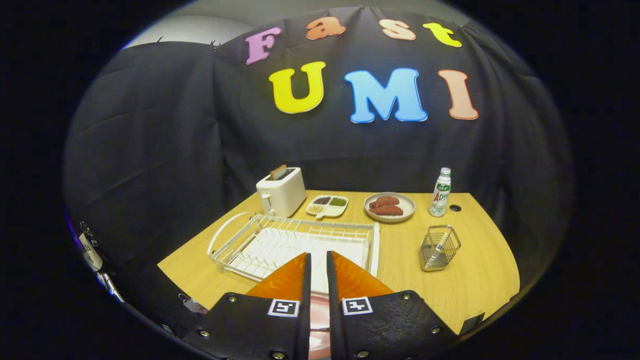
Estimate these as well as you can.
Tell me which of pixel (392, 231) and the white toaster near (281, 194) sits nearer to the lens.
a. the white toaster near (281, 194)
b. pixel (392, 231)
b
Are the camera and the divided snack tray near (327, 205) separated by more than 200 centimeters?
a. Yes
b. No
b
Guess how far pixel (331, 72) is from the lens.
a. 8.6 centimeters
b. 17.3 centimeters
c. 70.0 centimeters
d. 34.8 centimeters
c
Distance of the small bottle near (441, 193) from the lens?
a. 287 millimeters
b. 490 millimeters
b
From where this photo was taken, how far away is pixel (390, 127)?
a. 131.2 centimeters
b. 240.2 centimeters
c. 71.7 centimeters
c
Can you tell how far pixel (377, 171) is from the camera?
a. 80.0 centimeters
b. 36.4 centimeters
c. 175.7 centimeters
a
